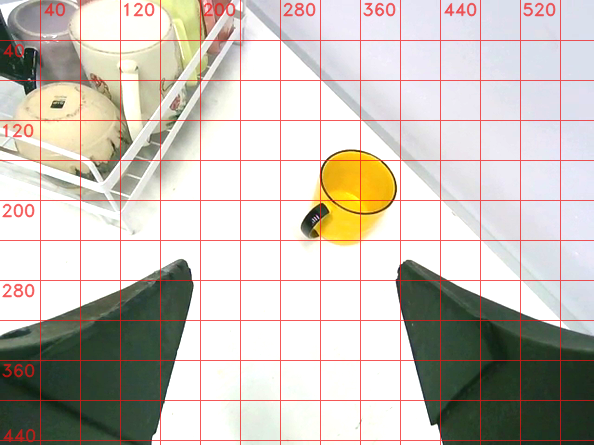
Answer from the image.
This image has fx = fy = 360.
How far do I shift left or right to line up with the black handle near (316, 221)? 2.0 centimeters right.
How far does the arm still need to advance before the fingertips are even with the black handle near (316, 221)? Around 16.9 centimeters.
